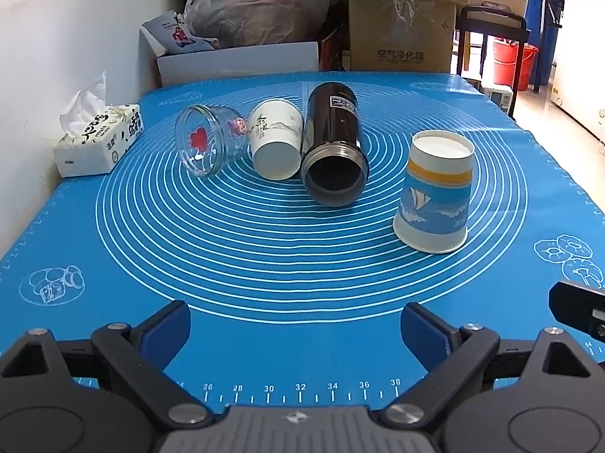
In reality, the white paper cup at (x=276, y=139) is 5.7 cm wide.
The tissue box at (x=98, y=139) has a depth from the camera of 41.1 cm.
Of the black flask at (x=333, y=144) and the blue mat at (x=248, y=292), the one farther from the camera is the black flask.
